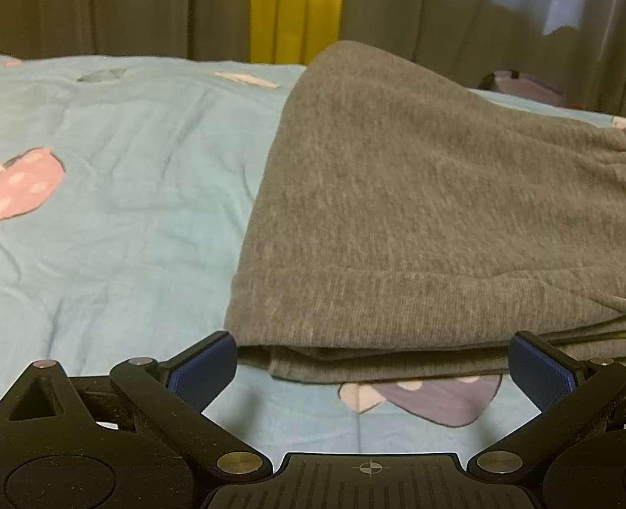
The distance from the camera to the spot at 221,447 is 3 inches.
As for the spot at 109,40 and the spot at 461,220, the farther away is the spot at 109,40.
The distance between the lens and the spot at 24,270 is 9 inches.
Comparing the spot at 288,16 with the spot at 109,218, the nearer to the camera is the spot at 109,218.
